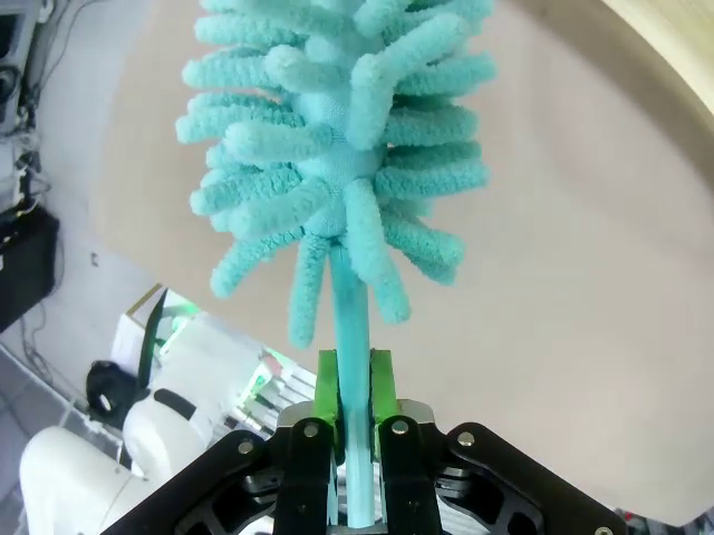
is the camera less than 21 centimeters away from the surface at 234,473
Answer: Yes.
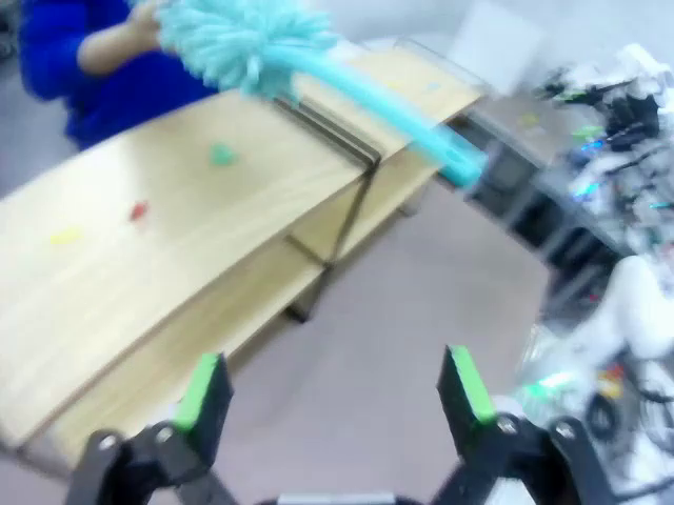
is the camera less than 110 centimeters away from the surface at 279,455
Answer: Yes.
